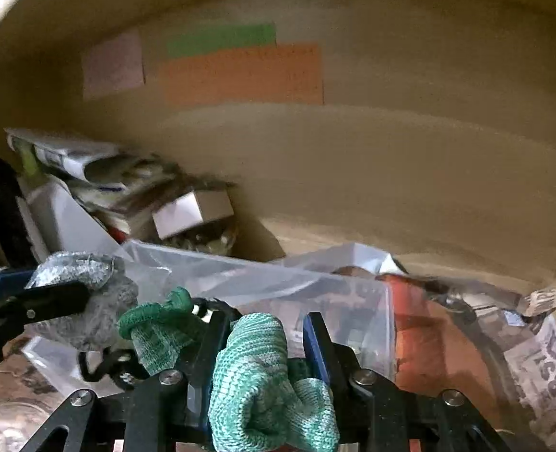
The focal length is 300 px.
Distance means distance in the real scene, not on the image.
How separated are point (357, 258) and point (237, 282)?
0.467ft

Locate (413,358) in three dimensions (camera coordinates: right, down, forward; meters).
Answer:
(0.131, 0.122, 0.240)

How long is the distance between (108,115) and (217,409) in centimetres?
46.6

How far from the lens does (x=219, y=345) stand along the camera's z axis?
0.295ft

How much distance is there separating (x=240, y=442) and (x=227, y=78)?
334 millimetres

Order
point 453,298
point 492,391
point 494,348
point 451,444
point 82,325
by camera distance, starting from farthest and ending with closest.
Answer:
point 453,298, point 494,348, point 492,391, point 82,325, point 451,444

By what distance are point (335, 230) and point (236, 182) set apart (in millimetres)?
136

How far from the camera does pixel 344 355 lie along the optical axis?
0.294 ft

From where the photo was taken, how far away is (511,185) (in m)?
0.236

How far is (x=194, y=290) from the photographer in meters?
0.315

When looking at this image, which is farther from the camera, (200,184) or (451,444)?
(200,184)

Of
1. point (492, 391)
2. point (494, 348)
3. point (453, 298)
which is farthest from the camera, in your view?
point (453, 298)

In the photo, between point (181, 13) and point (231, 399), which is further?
point (181, 13)

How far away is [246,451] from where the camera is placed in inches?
2.29

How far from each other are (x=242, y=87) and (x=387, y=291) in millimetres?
255

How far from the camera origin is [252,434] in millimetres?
60

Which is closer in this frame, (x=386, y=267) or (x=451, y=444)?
(x=451, y=444)

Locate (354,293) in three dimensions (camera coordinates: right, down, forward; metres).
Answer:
(0.067, 0.058, 0.247)

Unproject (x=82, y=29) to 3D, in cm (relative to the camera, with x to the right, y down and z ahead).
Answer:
(-26.7, -28.7, 27.9)

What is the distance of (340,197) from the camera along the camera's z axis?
325 millimetres

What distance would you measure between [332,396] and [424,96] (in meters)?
0.271

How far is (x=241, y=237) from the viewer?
1.320 feet

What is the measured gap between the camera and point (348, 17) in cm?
22.6
